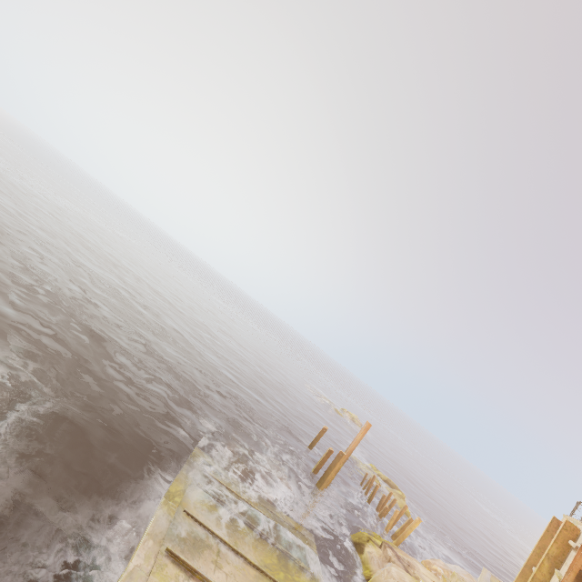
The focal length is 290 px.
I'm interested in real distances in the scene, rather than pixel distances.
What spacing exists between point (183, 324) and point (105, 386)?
73.7ft

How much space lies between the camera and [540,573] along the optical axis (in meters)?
11.9

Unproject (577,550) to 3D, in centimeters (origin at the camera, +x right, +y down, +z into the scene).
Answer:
(1041, 942, 1056)

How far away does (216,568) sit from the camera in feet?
28.8

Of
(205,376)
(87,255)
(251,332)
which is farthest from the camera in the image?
(251,332)

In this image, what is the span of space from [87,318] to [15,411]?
11622 mm

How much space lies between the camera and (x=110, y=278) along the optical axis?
1293 inches

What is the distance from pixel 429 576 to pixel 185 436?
14652 mm

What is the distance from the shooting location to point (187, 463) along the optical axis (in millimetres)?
12398

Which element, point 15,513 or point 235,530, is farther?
point 235,530

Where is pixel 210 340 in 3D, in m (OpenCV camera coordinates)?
(-10.73, 6.60, 38.78)

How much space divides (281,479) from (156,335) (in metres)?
16.7

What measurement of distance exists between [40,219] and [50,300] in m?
23.8

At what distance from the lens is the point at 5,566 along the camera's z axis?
20.7 feet

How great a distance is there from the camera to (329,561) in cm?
1438

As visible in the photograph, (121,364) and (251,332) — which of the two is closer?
(121,364)

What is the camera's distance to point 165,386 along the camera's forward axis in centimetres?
1892

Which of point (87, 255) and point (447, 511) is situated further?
point (447, 511)

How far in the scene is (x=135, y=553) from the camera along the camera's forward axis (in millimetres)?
7516

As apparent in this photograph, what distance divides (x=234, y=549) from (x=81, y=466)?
590 centimetres

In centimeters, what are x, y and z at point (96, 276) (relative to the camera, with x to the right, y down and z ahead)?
(-2004, -145, 3003)

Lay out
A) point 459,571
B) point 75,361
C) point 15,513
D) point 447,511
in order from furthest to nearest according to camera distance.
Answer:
1. point 447,511
2. point 459,571
3. point 75,361
4. point 15,513

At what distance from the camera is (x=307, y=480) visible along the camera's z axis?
2005 cm
